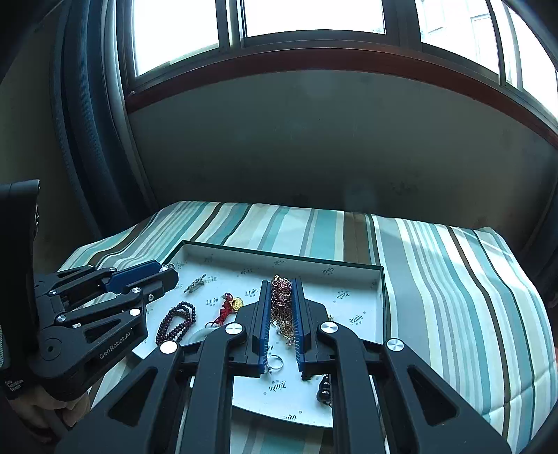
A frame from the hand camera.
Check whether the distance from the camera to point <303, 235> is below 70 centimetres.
yes

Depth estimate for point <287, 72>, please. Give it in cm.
48.9 centimetres

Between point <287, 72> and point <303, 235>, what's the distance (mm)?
481 millimetres

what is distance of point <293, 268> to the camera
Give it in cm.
32.0 centimetres

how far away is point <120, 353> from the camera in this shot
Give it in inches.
2.9 inches

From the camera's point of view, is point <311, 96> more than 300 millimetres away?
yes

